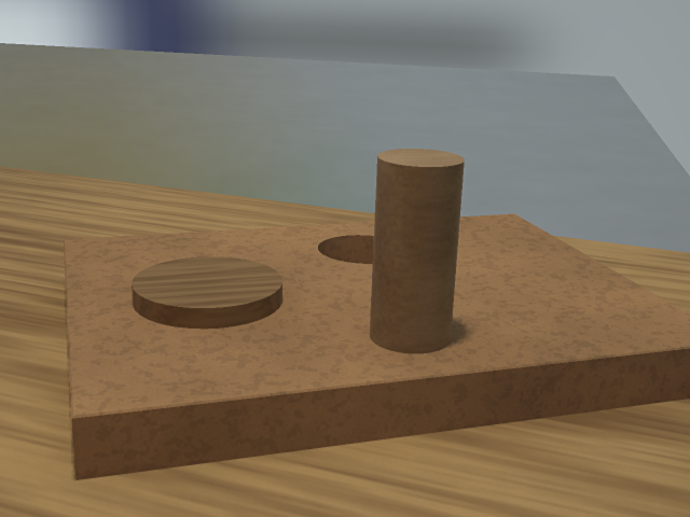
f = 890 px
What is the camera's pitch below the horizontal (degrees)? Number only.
19
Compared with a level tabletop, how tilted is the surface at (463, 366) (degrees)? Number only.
1
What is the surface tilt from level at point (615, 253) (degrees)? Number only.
0
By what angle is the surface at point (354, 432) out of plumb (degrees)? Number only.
0
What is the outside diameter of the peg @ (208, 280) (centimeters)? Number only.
5
